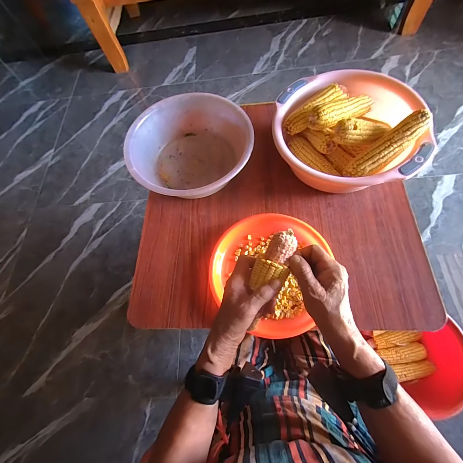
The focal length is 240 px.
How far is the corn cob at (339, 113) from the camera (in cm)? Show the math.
Edge pixels: (307, 121), (372, 102)
Actual size ≈ 13.9 cm
Size in pixels = √((372 - 307)² + (121 - 102)²) = 68 px
Depth = focal length · actual size / size in pixels = 240 · 13.9 / 68 = 49.1 cm
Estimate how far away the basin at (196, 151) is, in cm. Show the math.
Edge pixels: (123, 146), (254, 145)
Actual size ≈ 30.8 cm
Size in pixels = √((254 - 123)² + (146 - 145)²) = 131 px
Depth = focal length · actual size / size in pixels = 240 · 30.8 / 131 = 56.4 cm
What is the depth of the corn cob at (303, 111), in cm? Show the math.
Edge pixels: (286, 132), (344, 87)
Actual size ≈ 16.0 cm
Size in pixels = √((344 - 286)² + (132 - 87)²) = 73 px
Depth = focal length · actual size / size in pixels = 240 · 16.0 / 73 = 52.6 cm
